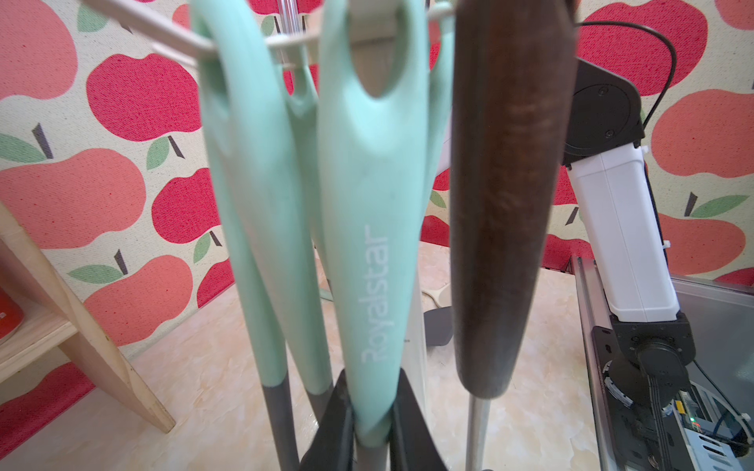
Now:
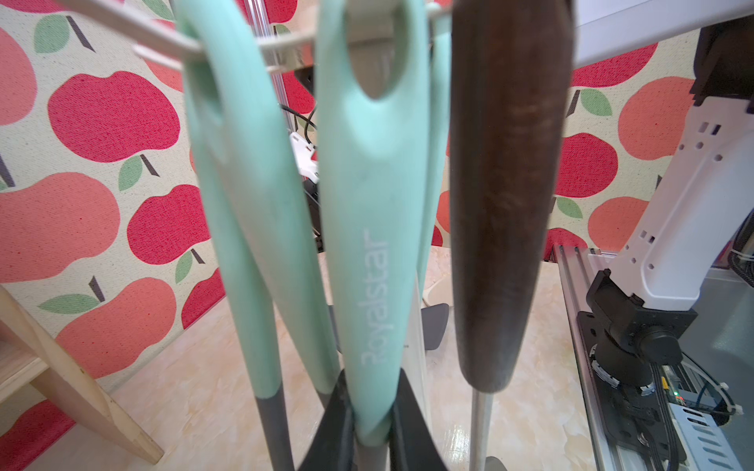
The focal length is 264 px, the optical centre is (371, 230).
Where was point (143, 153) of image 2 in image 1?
[170, 135]
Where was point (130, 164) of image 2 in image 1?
[158, 144]
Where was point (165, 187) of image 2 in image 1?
[189, 169]
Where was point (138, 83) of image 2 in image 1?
[170, 66]
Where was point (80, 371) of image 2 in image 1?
[105, 338]
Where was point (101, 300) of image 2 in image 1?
[125, 273]
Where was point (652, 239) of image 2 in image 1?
moved
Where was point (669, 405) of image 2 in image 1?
[684, 431]
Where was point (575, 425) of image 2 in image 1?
[583, 440]
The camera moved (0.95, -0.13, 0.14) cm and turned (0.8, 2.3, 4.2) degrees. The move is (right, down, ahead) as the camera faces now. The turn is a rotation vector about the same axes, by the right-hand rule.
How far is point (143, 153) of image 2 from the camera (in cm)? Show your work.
In image 1: (170, 135)
Lens distortion: small
Without the rotation = (170, 135) rotated by (-0.8, -2.3, -4.2) degrees = (147, 152)
Disparity in x = 147 - 143 = 4 px, too small to triangulate
Depth: about 49.7 cm
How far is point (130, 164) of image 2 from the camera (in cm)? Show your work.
In image 1: (158, 144)
Lens distortion: small
Without the rotation = (158, 144) rotated by (-0.8, -2.3, -4.2) degrees = (135, 162)
Disparity in x = 135 - 130 = 5 px, too small to triangulate
Depth: about 48.2 cm
